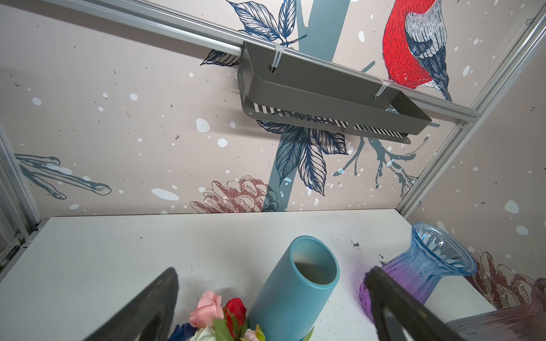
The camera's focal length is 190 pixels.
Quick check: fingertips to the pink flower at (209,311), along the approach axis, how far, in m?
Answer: 0.109 meters
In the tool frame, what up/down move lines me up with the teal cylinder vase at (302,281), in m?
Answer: down: 0.128 meters
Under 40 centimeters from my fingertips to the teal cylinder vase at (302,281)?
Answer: yes
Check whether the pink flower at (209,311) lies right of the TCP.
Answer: no
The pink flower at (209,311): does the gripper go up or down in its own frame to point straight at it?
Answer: down
